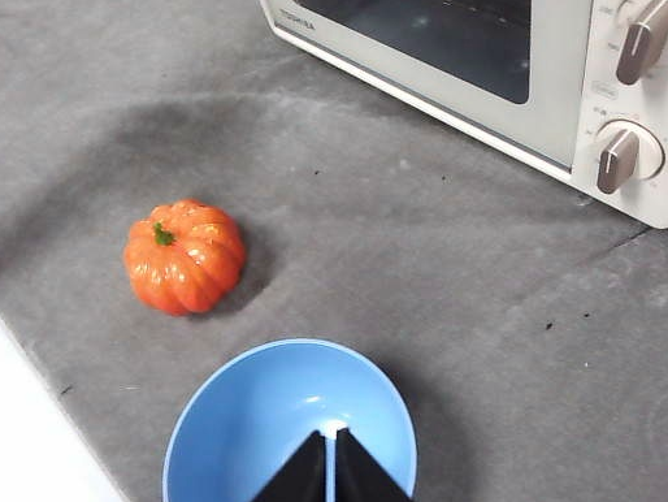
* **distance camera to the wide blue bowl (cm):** 35.9
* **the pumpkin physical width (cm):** 7.9
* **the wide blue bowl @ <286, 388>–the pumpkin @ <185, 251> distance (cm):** 11.6
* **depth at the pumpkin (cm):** 39.0
